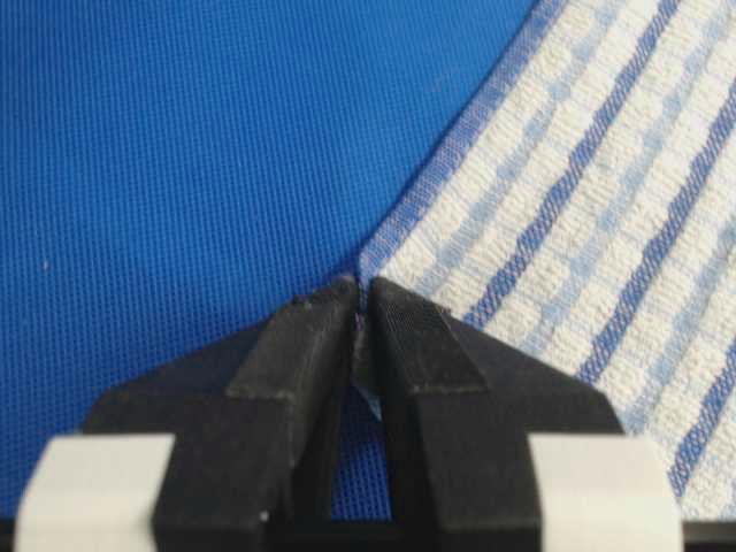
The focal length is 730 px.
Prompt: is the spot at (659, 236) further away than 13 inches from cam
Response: No.

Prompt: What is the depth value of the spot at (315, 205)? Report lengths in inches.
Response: Estimated at 6.2 inches.

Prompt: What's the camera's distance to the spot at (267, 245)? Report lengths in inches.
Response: Approximately 6.1 inches.

